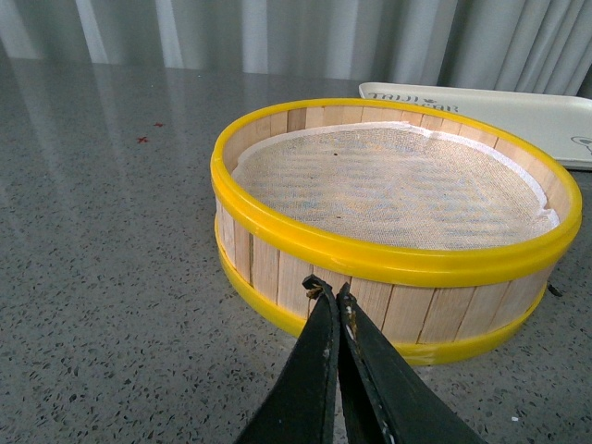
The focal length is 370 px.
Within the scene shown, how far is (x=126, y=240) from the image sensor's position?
0.820 ft

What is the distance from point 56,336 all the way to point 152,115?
0.34 metres

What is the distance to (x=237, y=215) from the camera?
0.18 metres

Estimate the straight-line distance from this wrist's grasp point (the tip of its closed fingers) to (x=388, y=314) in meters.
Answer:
0.07

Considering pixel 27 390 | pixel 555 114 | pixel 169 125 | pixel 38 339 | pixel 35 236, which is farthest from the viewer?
pixel 555 114

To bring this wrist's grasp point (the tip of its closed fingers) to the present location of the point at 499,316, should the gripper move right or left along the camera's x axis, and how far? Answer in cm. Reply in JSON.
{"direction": "right", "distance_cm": 8.9}

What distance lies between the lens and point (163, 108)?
0.48 metres

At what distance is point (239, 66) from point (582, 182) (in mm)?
574

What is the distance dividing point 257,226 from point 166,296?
0.08 metres

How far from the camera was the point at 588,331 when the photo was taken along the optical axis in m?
0.21

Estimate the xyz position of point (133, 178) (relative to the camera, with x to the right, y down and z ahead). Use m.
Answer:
(-0.143, -0.043, 0.324)

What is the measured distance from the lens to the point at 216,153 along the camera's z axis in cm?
21.8

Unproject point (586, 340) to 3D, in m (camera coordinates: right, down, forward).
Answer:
(0.161, 0.063, 0.202)

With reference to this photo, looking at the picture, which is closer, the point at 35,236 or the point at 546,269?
the point at 546,269

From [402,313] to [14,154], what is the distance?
0.39 m

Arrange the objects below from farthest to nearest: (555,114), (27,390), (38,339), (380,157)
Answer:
(555,114), (380,157), (38,339), (27,390)

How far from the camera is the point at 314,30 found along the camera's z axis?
66.4 cm

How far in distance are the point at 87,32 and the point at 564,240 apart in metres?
0.77

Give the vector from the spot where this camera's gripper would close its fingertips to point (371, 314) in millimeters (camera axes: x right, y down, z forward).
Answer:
(25, 18, 65)

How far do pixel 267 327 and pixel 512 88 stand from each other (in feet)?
2.27

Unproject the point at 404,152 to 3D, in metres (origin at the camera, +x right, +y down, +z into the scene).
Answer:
(0.096, -0.066, 0.324)

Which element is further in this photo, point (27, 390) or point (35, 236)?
point (35, 236)

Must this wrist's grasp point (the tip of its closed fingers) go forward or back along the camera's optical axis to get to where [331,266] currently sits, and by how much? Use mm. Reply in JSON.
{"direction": "forward", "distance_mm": 55}

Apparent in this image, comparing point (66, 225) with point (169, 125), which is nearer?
point (66, 225)

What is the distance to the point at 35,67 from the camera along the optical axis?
64.1 centimetres

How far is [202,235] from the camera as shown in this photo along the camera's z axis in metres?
0.26

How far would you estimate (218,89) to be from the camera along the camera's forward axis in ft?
1.93
